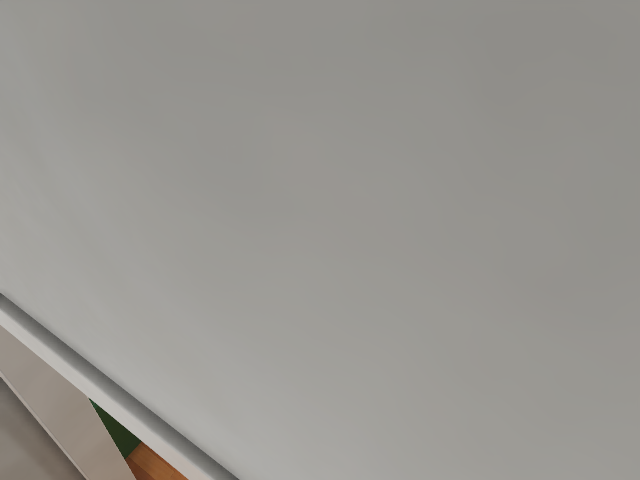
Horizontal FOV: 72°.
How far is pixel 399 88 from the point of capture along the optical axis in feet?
0.422

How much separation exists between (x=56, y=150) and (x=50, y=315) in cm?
36.0

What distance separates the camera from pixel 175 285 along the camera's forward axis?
29.4cm

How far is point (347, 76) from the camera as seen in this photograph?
0.445 ft

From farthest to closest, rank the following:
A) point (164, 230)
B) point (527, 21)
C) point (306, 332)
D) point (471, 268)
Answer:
point (164, 230) → point (306, 332) → point (471, 268) → point (527, 21)

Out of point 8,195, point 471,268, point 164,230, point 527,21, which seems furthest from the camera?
point 8,195

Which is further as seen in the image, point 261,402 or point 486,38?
point 261,402

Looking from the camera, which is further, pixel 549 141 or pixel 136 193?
pixel 136 193

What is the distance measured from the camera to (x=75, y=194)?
298 millimetres

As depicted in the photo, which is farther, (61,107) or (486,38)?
(61,107)

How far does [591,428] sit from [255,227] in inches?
6.25

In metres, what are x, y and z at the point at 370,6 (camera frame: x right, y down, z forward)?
(0.014, -0.064, 0.120)

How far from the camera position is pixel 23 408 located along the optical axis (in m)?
1.486

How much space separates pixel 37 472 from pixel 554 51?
2188 millimetres

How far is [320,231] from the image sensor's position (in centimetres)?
18.3

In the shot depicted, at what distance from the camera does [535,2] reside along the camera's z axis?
99 mm

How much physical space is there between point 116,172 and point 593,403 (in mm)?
253

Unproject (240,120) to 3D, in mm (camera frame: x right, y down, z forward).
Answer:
(-31, -47, 172)

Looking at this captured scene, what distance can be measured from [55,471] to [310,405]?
6.693 ft

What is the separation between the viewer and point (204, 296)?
0.916 feet

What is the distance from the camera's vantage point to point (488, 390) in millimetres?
183

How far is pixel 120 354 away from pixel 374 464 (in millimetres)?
316

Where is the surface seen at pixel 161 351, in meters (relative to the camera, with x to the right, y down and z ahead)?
(-0.142, 0.100, 0.391)
